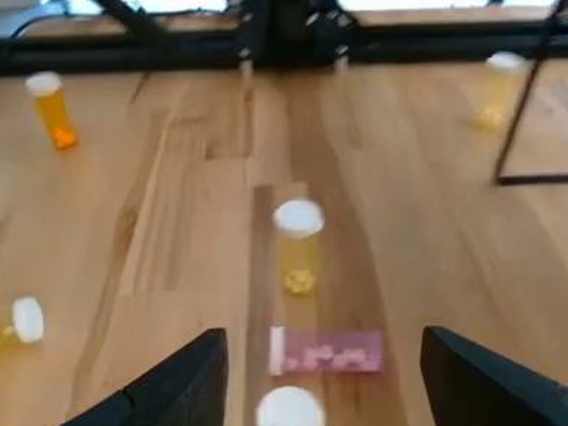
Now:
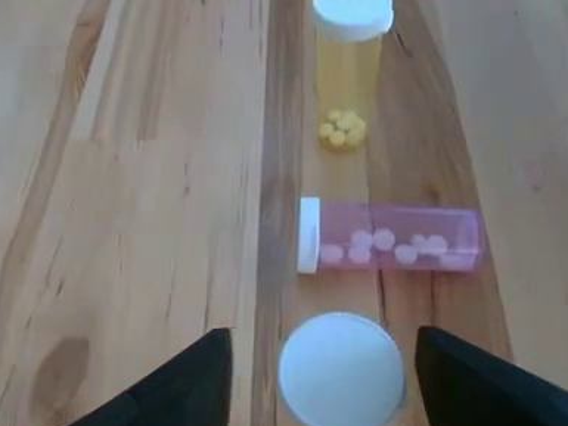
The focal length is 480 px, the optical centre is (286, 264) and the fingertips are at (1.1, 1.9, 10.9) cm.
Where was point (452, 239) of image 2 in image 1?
[369, 351]
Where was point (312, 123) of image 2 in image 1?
[279, 277]
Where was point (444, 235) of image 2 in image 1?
[364, 348]
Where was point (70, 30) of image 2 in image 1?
[115, 218]
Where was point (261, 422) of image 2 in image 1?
out of view
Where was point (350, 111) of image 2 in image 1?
[304, 270]
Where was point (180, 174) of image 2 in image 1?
[194, 313]
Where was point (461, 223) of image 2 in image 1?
[374, 340]
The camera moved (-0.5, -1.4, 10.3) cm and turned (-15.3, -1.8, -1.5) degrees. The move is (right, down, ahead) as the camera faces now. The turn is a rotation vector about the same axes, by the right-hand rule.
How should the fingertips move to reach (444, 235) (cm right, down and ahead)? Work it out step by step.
Same point in image 1: (364, 348)
Lens distortion: small
Without the rotation = (364, 348) rotated by (15.3, 1.8, 1.5) degrees = (378, 221)
Parallax in x = 378 - 444 = -66 px
Pixels from centre = 378 - 286 = 92 px
Depth = (focal length * move right - pixels from centre * move ahead) / parallax = (480 * (-0.5) - 92 * 10.3) / (-66) = (-240 - 947.6) / (-66) = -1187.6 / (-66) = 18.0 cm
Right of the camera = (x - centre x) * depth / focal length = (444 - 286) * 18.0 / 480 = 5.9 cm
Down from the camera = (y - centre y) * depth / focal length = (235 - 264) * 18.0 / 480 = -1.1 cm
From the fingertips = (right, down, depth) - fingertips = (5.9, -1.1, 18.0) - (1.1, 1.9, 10.9) = (4.8, -3.0, 7.1) cm
Between the fingers? no
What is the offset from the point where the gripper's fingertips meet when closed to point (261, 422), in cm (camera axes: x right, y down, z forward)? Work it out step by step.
Same point in image 1: out of view, so can't triangulate
Depth: about 15.1 cm
Right of the camera = (x - centre x) * depth / focal length = (261 - 286) * 15.1 / 480 = -0.8 cm
Down from the camera = (y - centre y) * depth / focal length = (422 - 264) * 15.1 / 480 = 5.0 cm
From the fingertips = (right, down, depth) - fingertips = (-0.8, 5.0, 15.1) - (1.1, 1.9, 10.9) = (-1.9, 3.1, 4.2) cm
Between the fingers? no
